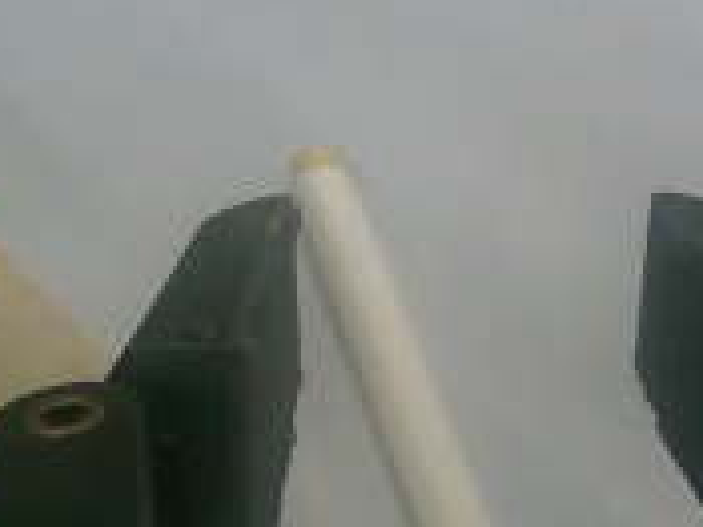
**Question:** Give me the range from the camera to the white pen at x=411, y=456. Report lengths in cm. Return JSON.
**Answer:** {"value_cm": 16}

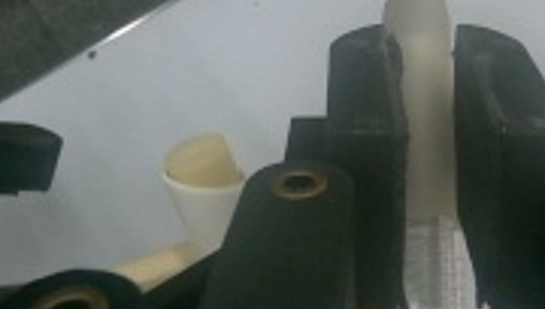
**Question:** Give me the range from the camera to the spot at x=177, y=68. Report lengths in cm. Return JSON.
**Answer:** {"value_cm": 29}

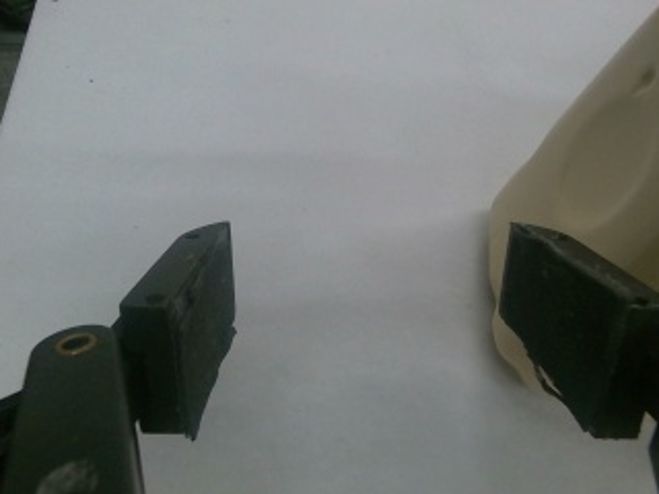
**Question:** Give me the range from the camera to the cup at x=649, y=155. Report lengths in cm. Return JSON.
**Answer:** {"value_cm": 10}

